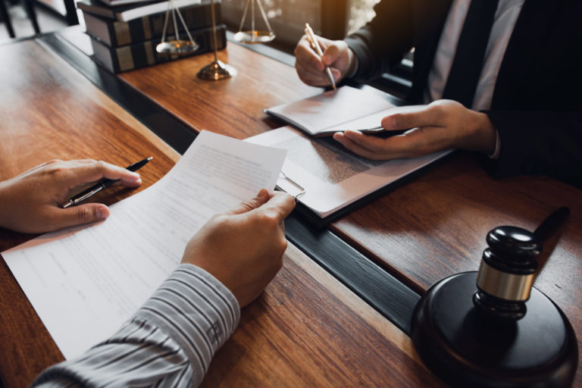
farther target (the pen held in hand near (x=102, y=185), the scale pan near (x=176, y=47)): The scale pan
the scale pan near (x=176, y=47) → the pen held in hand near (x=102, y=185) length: 43.1 centimeters
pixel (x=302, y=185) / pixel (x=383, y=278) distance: 16.6 centimeters
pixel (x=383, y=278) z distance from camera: 56.1 centimeters
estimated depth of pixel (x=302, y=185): 66.5 centimeters
